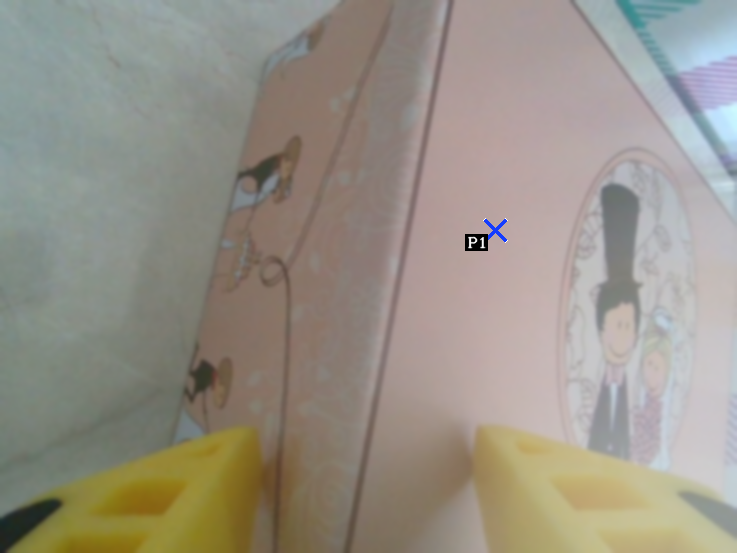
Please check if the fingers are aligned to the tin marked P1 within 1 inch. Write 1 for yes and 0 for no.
0
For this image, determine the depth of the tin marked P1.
3.9 inches
